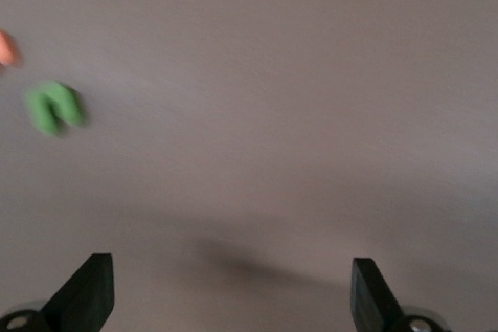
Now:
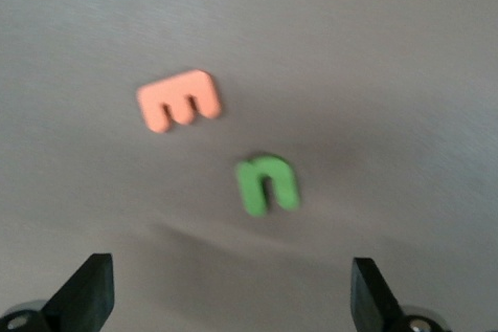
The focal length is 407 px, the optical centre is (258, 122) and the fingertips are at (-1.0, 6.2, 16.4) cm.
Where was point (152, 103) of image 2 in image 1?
out of view
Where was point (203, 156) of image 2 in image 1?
[4, 98]
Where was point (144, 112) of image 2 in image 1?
out of view
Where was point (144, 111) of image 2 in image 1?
out of view
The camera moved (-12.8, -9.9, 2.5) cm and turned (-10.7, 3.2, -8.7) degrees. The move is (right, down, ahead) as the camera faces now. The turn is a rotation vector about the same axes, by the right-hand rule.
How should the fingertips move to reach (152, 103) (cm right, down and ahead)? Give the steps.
Match in image 1: out of view, so can't triangulate
Estimated depth ≈ 17.4 cm
Right of the camera = (x - centre x) × depth / focal length = (152 - 258) × 17.4 / 407 = -4.5 cm
Down from the camera = (y - centre y) × depth / focal length = (103 - 122) × 17.4 / 407 = -0.8 cm
Offset = (right, down, depth) - fingertips = (-4.5, -0.8, 17.4) - (-1.0, 6.2, 16.4) = (-3.5, -7.0, 1.0) cm
Would closing now pinch that exact spot? no
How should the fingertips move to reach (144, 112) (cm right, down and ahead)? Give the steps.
Match in image 1: out of view, so can't triangulate
Estimated depth ≈ 17.5 cm
Right of the camera = (x - centre x) × depth / focal length = (144 - 258) × 17.5 / 407 = -4.9 cm
Down from the camera = (y - centre y) × depth / focal length = (112 - 122) × 17.5 / 407 = -0.4 cm
Offset = (right, down, depth) - fingertips = (-4.9, -0.4, 17.5) - (-1.0, 6.2, 16.4) = (-3.9, -6.6, 1.1) cm
Would closing now pinch that exact spot? no
